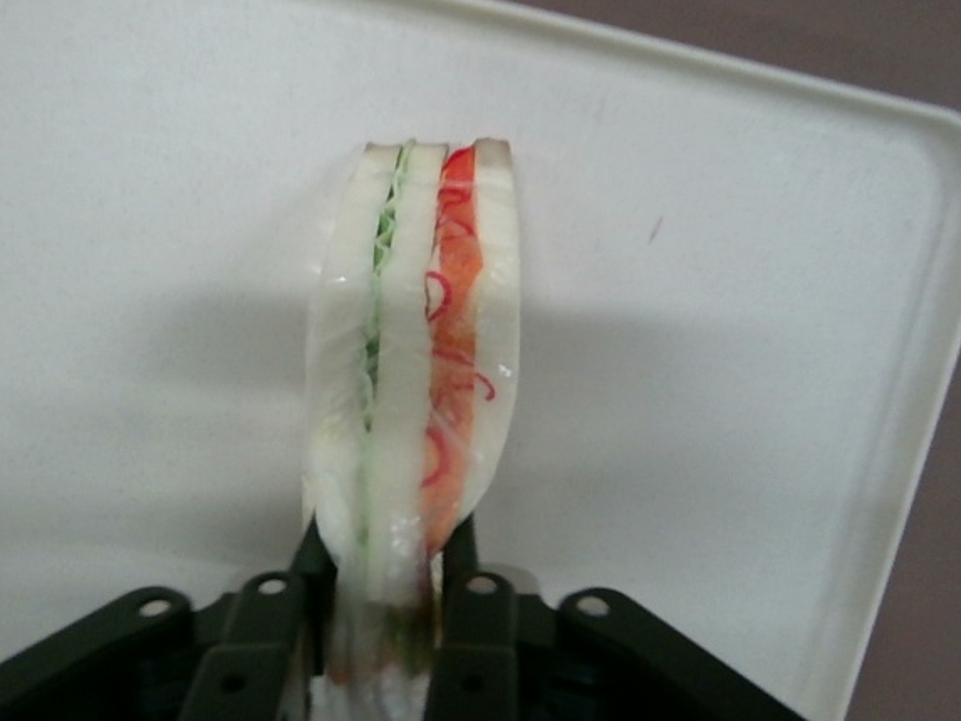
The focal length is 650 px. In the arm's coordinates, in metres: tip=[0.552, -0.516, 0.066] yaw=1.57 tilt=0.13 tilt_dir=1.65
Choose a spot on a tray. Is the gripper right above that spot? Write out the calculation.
Tray: at (145, 101)
Where the gripper would land: (397, 535)
Offset right in the image ≈ -0.069 m
Offset up in the image ≈ 0.114 m
Image right, in the arm's axes = (cos(yaw), sin(yaw)) = (cos(1.57), sin(1.57)) = (0.001, 1.000)
Image up, in the arm's axes = (-sin(yaw), cos(yaw)) = (-1.000, 0.001)
Move = offset right × image right + offset up × image up = -0.069 × (0.001, 1.000) + 0.114 × (-1.000, 0.001) = (-0.114, -0.069) m
Goal = tip + move = (0.552, -0.516) + (-0.114, -0.069) = (0.438, -0.585) m
Length of the move = √((-0.114)² + (-0.069)²) = 0.133 m
Lined up (within 0.02 m)? 0.133 ≥ 0.02, so no
